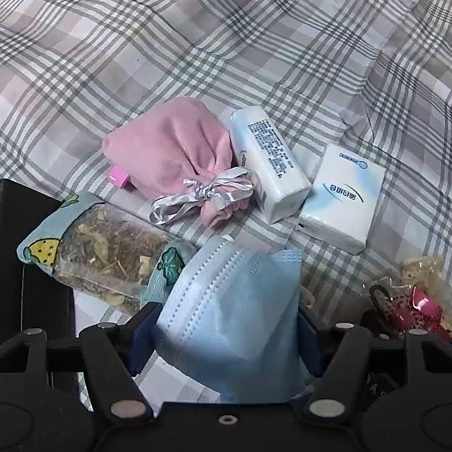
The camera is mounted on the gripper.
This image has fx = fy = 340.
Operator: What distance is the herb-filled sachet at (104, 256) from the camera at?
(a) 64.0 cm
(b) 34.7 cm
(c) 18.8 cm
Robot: c
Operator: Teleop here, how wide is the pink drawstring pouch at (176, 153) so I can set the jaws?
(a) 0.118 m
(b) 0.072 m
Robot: b
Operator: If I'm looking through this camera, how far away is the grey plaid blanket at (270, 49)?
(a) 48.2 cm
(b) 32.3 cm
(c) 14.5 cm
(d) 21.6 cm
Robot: b
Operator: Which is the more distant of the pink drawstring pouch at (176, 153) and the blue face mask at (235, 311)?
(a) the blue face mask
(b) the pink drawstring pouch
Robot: b
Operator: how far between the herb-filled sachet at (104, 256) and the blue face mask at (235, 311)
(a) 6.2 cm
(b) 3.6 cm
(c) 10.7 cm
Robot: c
